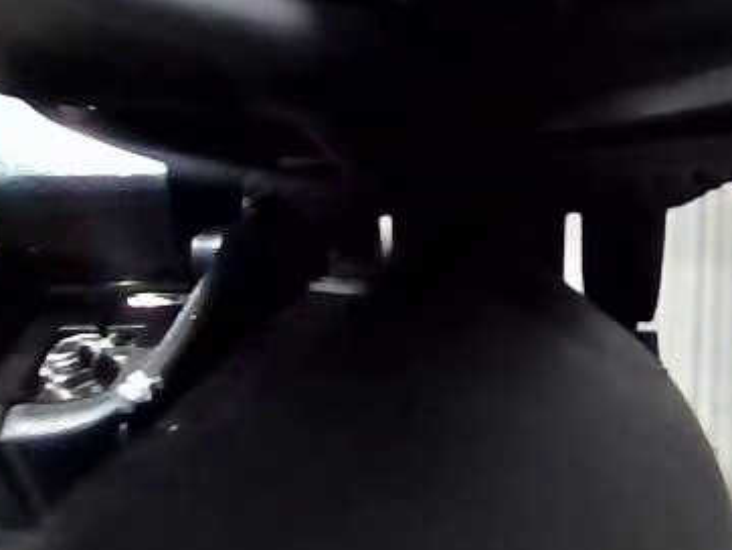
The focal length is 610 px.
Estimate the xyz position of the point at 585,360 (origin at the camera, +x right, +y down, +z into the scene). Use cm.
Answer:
(2.5, 1.0, 6.8)

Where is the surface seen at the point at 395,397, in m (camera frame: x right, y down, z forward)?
(0.003, 0.013, 0.062)

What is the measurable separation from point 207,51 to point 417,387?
37 mm

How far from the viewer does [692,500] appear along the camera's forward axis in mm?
62

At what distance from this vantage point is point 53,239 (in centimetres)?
6.6

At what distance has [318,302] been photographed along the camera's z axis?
0.070m

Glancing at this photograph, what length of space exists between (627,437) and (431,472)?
0.023 metres

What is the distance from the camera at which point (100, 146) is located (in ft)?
0.211

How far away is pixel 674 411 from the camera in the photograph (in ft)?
0.231

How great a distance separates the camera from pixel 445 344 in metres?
0.067

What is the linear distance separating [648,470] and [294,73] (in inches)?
2.09

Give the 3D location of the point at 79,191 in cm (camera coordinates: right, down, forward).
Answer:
(-2.8, -0.8, 6.4)

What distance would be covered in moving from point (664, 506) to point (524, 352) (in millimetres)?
21

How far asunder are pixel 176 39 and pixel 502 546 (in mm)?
52

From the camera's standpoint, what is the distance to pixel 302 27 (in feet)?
0.173

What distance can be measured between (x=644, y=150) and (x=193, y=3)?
0.151 feet

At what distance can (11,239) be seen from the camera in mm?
67

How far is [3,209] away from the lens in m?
0.066
